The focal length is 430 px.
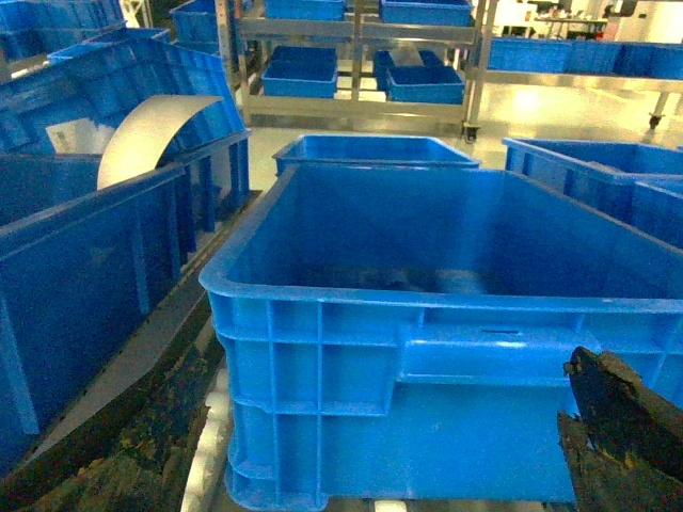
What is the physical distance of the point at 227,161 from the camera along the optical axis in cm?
88.2

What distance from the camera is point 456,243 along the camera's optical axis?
25.32 inches

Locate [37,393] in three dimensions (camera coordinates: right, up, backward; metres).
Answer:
(-0.236, -0.095, -0.325)

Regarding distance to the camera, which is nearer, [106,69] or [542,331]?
[542,331]

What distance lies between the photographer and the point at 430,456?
0.27m

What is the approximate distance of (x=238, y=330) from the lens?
0.751ft

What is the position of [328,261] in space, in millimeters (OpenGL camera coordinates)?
(-35, 8, -653)

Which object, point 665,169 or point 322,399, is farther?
point 665,169

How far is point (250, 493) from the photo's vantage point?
0.28m

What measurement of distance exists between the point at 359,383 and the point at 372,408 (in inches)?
0.73

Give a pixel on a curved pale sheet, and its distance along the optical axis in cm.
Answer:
(144, 132), 54.0 cm

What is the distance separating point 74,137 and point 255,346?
22.22 inches

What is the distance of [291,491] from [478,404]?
133mm

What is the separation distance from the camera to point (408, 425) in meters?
0.26

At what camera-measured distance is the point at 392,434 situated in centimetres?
26.4

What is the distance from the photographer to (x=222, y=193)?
83.4cm

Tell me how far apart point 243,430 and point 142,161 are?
15.49 inches

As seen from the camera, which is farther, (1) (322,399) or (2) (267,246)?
(2) (267,246)
